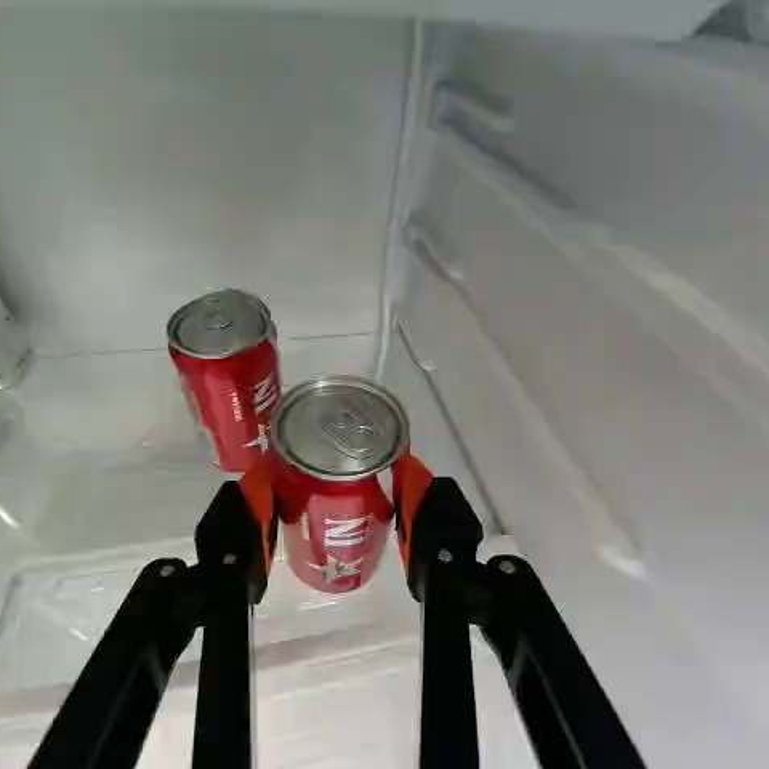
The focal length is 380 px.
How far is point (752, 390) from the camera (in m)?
0.106
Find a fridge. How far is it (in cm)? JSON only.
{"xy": [540, 215], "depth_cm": 17.9}
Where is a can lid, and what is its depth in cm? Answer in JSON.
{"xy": [228, 321], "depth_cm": 19.4}
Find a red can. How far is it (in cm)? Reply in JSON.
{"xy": [223, 351], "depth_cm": 18.2}
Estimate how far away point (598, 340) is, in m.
0.156
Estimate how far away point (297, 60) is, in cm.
23.5
